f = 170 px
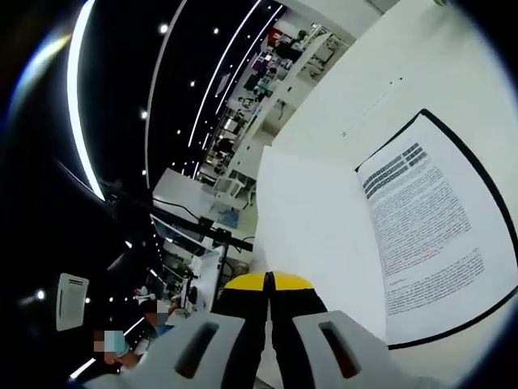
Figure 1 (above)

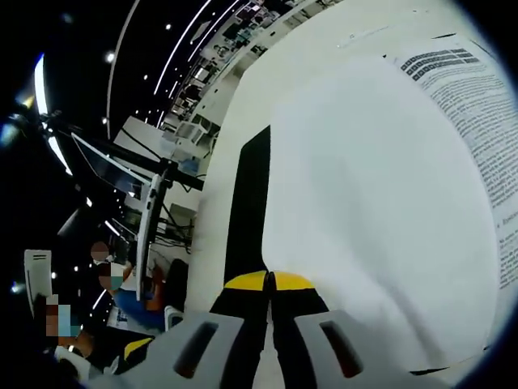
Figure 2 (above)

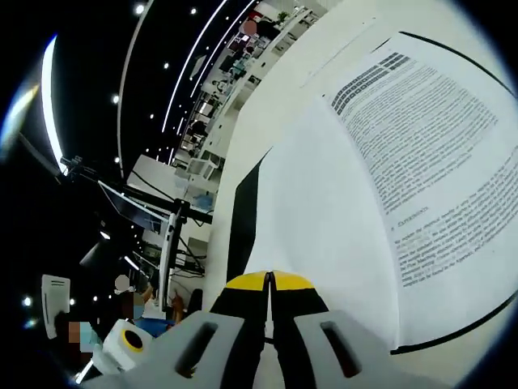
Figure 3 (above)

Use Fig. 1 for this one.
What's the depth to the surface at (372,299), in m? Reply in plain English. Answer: The scene depth at the surface at (372,299) is 0.161 metres.
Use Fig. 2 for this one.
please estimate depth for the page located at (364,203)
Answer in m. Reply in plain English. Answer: The distance between the camera and the page located at (364,203) comes out to 0.112 metres.
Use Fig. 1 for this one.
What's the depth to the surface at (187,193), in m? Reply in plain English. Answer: From the lens, the surface at (187,193) is about 4.444 metres away.
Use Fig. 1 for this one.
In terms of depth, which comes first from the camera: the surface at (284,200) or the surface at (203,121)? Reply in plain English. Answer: Of the surface at (203,121) and the surface at (284,200), the one nearer the lens is the surface at (284,200).
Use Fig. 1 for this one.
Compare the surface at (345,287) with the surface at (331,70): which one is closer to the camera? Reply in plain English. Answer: From the camera's viewpoint, the closer of the surface at (345,287) and the surface at (331,70) is the surface at (345,287).
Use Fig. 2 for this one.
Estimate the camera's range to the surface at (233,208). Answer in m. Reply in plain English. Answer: The z-distance from the camera to the surface at (233,208) is 0.271 metres.
